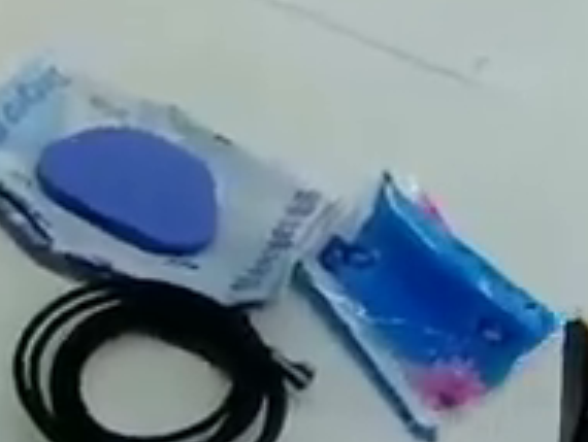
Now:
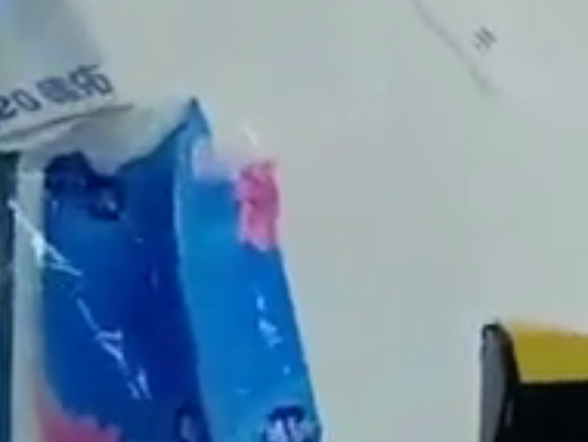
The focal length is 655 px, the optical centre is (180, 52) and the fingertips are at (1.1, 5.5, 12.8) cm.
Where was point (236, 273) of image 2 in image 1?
[456, 250]
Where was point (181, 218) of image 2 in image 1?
[420, 231]
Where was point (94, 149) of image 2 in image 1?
[342, 230]
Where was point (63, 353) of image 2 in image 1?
[401, 343]
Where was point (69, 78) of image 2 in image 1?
[297, 202]
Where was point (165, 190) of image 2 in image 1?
[398, 225]
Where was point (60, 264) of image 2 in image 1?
[359, 305]
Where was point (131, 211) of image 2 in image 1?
[380, 252]
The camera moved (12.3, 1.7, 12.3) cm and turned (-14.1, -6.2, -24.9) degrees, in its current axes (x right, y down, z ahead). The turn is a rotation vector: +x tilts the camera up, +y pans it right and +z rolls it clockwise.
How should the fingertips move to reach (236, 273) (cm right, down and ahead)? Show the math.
Same point in image 1: (456, 250)
Lens distortion: too large to triangulate
Estimated depth ≈ 19.4 cm
Right of the camera ≈ 1.8 cm
Down from the camera ≈ 6.9 cm
From the fingertips = (right, down, depth) - fingertips = (1.8, 6.9, 19.4) - (1.1, 5.5, 12.8) = (0.7, 1.4, 6.6) cm
Between the fingers? no
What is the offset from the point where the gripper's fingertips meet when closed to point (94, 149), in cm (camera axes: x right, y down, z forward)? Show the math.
Same point in image 1: (342, 230)
Lens distortion: small
Without the rotation = (342, 230) rotated by (14.1, 6.2, 24.9) degrees = (353, 137)
Shift in x = 353 - 94 = 259 px
Pixels from centre = 353 - 180 = 173 px
Depth = (focal length * move right - pixels from centre * move ahead) / shift = (655 * 12.3 - 173 * 12.3) / 259 = (8056.5 - 2127.9) / 259 = 5928.6 / 259 = 22.9 cm
Right of the camera = (x - centre x) * depth / focal length = (94 - 180) * 22.9 / 655 = -3.0 cm
Down from the camera = (y - centre y) * depth / focal length = (149 - 52) * 22.9 / 655 = 3.4 cm
From the fingertips = (right, down, depth) - fingertips = (-3.0, 3.4, 22.9) - (1.1, 5.5, 12.8) = (-4.1, -2.1, 10.1) cm
Between the fingers? no
